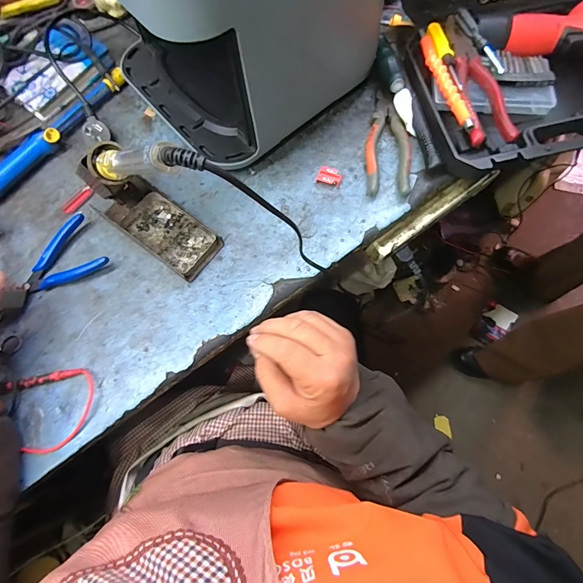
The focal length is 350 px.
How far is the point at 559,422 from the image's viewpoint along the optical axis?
3.610 feet

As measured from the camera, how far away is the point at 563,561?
29.4 centimetres

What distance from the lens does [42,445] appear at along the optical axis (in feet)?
1.273

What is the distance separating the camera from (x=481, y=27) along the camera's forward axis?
1.536 ft

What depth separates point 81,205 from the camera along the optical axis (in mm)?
483

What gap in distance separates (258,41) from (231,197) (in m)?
0.177

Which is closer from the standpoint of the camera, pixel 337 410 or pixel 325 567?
pixel 325 567

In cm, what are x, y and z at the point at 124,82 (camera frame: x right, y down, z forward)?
(-25.4, -31.8, 53.7)

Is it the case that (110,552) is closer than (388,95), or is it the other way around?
(110,552)

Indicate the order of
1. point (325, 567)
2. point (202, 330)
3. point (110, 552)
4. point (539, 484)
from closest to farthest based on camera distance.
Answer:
point (325, 567) → point (110, 552) → point (202, 330) → point (539, 484)

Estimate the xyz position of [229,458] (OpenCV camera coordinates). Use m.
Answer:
(-0.068, 0.183, 0.385)

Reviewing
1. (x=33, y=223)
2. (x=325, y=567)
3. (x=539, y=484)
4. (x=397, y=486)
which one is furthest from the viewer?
(x=539, y=484)

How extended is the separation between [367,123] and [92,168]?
35.9 centimetres

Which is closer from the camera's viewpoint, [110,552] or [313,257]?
[110,552]

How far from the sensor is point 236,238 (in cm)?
45.4

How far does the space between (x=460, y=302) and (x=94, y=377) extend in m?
1.191

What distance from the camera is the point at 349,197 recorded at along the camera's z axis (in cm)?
46.2

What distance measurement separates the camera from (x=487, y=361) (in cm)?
106.8

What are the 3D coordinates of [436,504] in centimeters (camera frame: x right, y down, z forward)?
(14.2, 20.8, 34.3)

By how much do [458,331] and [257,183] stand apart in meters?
0.999

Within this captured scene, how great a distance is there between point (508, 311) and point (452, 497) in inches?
42.77

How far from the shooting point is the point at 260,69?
0.392m

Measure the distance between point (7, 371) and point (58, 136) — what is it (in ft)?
1.058
